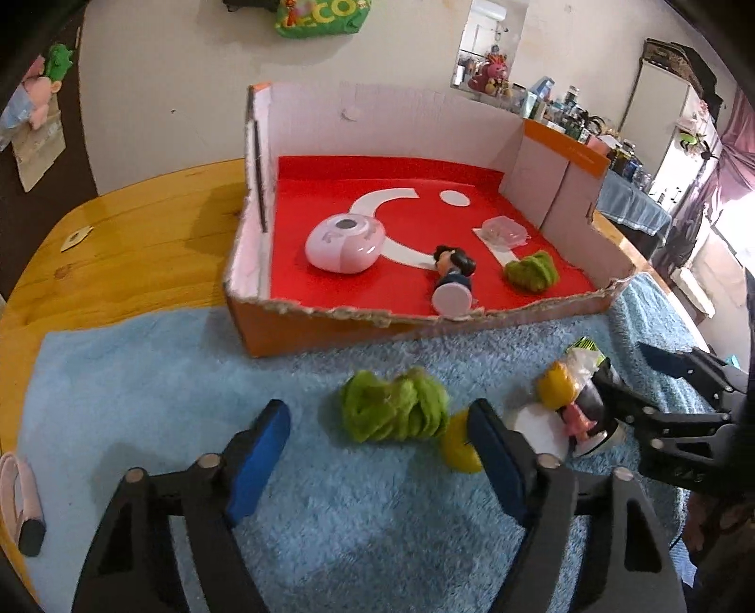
(1) Distance of the blue towel near (x=189, y=377) relative to the green fluffy ball near (x=394, y=406)?
Options: 11 centimeters | 18 centimeters | 6 centimeters
Solution: 11 centimeters
(2) How far from the camera would you say the blue towel is?
Options: 6 centimeters | 13 centimeters
Solution: 13 centimeters
(3) How far does the camera sit from the green fluffy ball?
Options: 5 centimeters | 2 centimeters | 11 centimeters
Solution: 11 centimeters
(4) The green fluffy ball — how long is it?
Options: 5 centimeters | 7 centimeters
Solution: 5 centimeters
